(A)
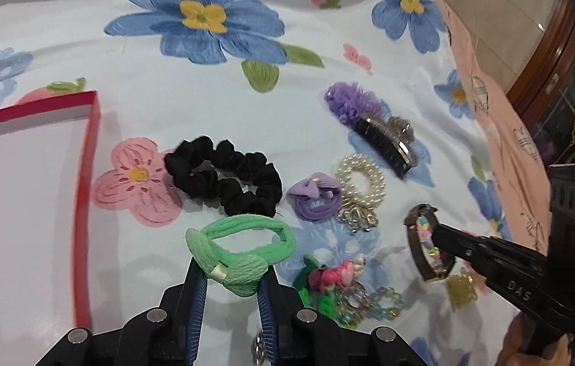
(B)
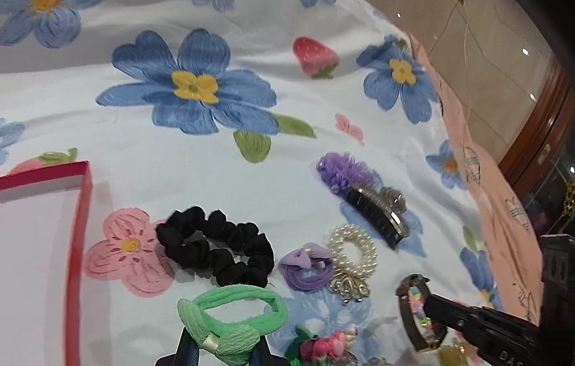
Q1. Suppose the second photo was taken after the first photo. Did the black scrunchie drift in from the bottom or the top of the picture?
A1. the top

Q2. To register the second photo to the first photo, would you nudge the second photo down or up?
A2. up

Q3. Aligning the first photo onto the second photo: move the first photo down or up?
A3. down

